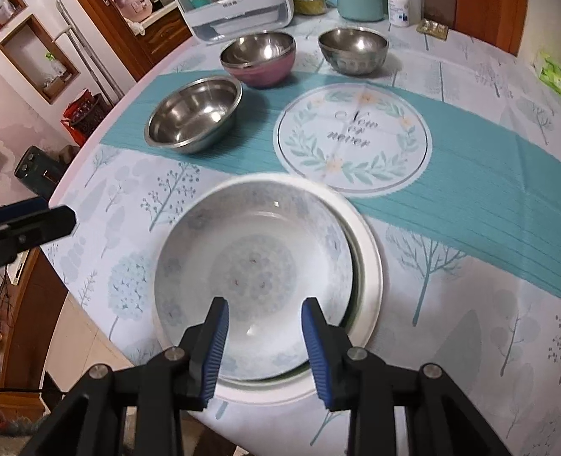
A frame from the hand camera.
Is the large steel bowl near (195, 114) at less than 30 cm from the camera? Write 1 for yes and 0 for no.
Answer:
0
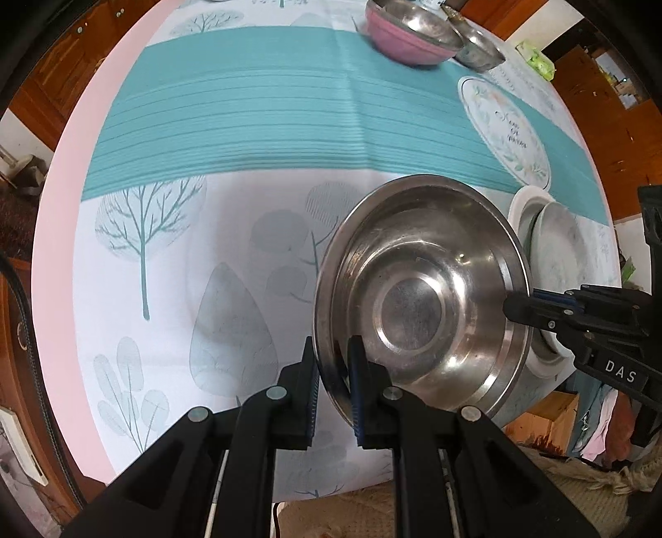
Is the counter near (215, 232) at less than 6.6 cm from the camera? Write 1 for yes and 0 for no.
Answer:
0
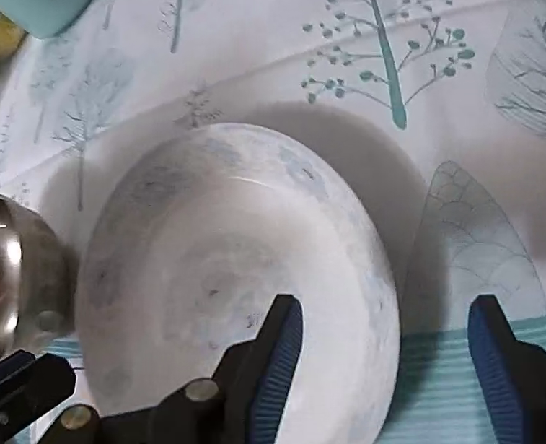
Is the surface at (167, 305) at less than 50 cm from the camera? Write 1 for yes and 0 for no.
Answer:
1
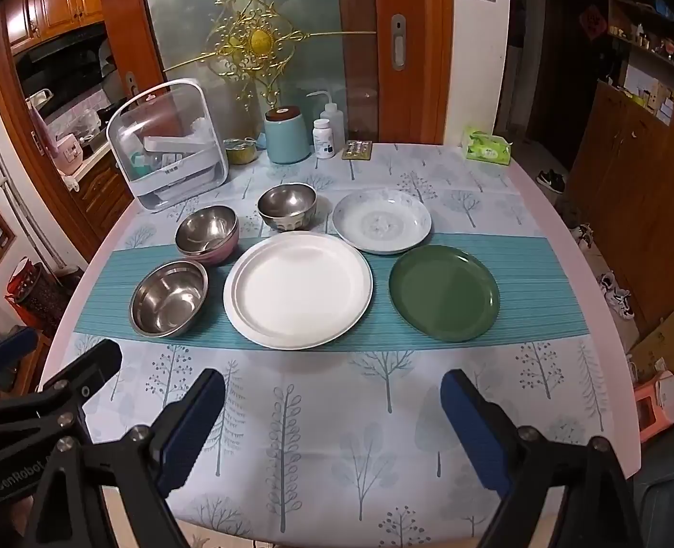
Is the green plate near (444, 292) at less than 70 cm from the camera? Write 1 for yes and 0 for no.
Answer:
1
